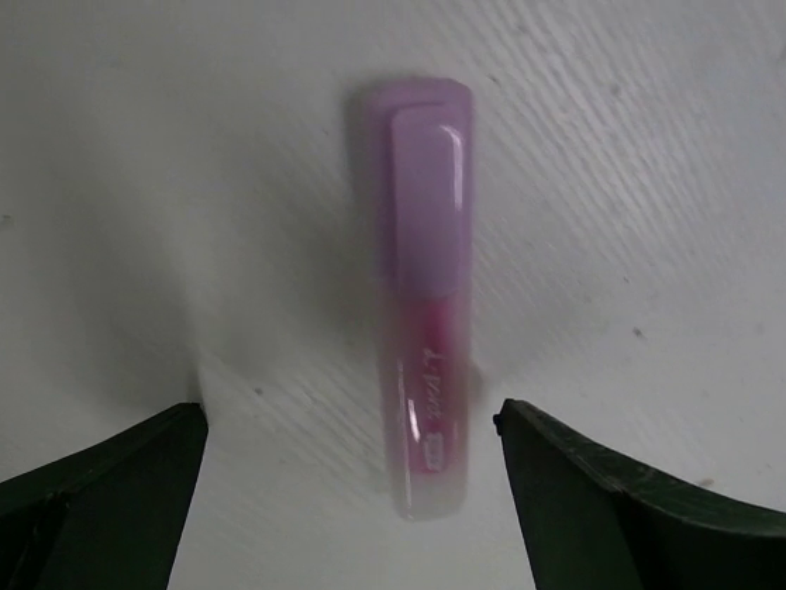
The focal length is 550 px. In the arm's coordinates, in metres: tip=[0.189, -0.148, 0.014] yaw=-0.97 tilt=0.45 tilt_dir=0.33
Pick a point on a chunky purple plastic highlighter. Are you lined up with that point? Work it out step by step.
Chunky purple plastic highlighter: pixel (426, 296)
Spot straight below the gripper: (346, 392)
Offset right in the picture ≈ 0.019 m
Offset up in the picture ≈ 0.032 m
Picture right, in the arm's axes = (cos(yaw), sin(yaw)) = (cos(-0.97), sin(-0.97)) = (0.565, -0.825)
Picture up, in the arm's axes = (-sin(yaw), cos(yaw)) = (0.825, 0.565)
Move = offset right × picture right + offset up × picture up = 0.019 × (0.565, -0.825) + 0.032 × (0.825, 0.565) = (0.037, 0.002) m
Target = tip + move = (0.189, -0.148) + (0.037, 0.002) = (0.226, -0.146) m
Distance to move = √(0.037² + 0.002²) = 0.037 m
Lined up (within 0.02 m)? 0.037 ≥ 0.02, so no
